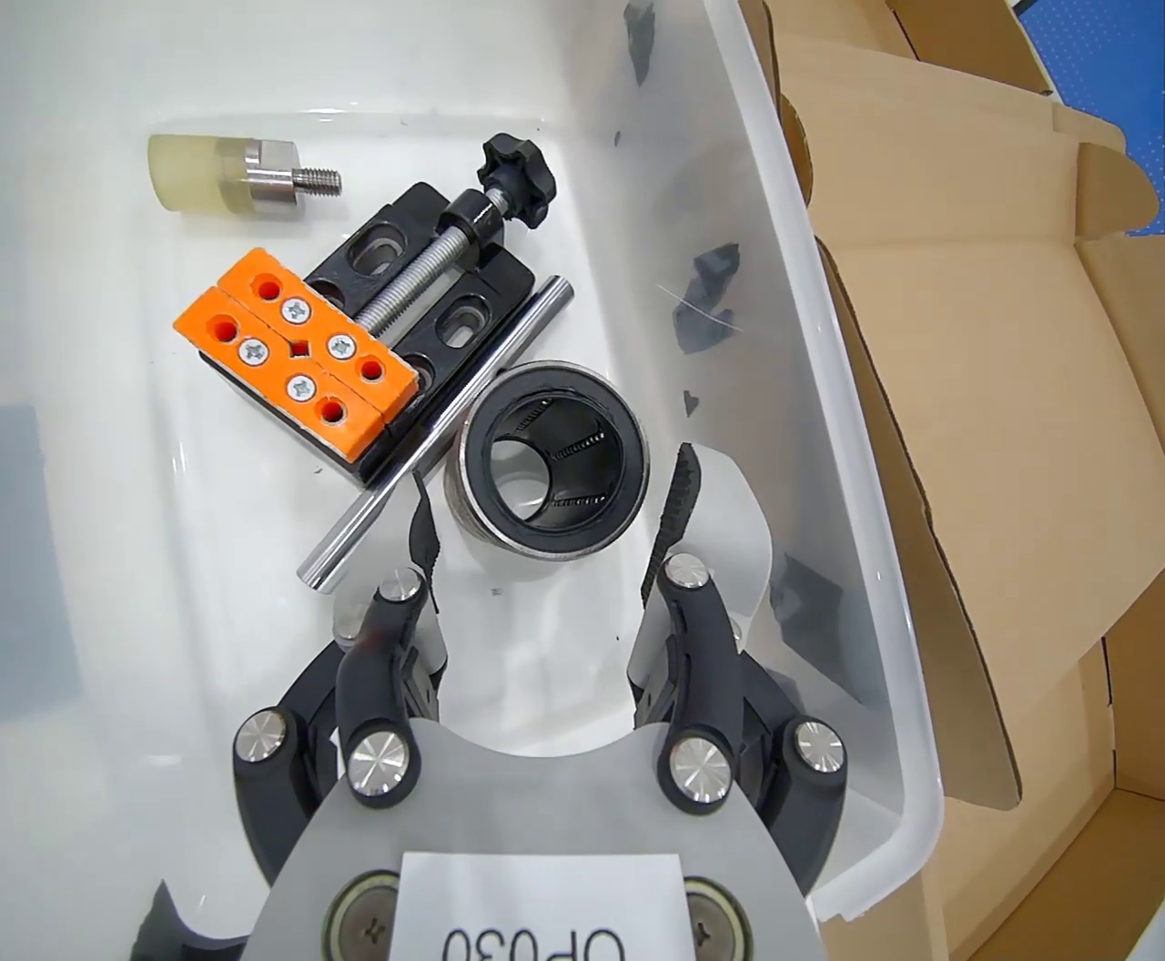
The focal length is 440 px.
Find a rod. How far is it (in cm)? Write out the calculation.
Position in the image: (445, 419)
Endpoints: (308, 585), (567, 281)
Size in the image = sqrt((567 - 308)^2 + (585 - 281)^2) = 399 px
Physical size ≈ 14.7 cm
Depth = focal length * physical size / size in the image = 440 * 14.7 / 399 = 16.2 cm
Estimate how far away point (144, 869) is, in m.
0.14
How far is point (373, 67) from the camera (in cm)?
18.3
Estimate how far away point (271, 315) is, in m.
0.12
